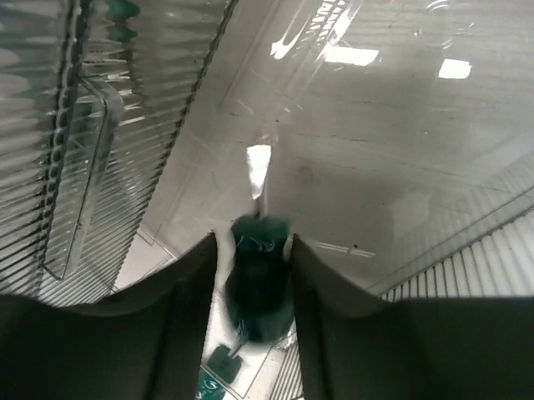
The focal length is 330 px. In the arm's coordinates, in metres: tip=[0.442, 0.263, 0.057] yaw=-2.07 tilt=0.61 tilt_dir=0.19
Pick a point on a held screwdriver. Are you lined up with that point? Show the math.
Held screwdriver: pixel (257, 284)
Where the gripper would land, going straight down: (253, 241)
Offset right in the picture: about 0.012 m
Offset up in the picture: about -0.006 m
Picture right, in the arm's axes = (cos(yaw), sin(yaw)) = (cos(-2.07), sin(-2.07)) = (-0.479, -0.878)
Picture up, in the arm's axes = (-sin(yaw), cos(yaw)) = (0.878, -0.479)
Move = offset right * picture right + offset up * picture up = 0.012 * (-0.479, -0.878) + (-0.006) * (0.878, -0.479) = (-0.011, -0.008) m
Target = tip + move = (0.442, 0.263) + (-0.011, -0.008) = (0.431, 0.255) m
Distance to move = sqrt((-0.011)^2 + (-0.008)^2) = 0.014 m
Lined up (within 0.02 m)? 0.014 < 0.02, so yes
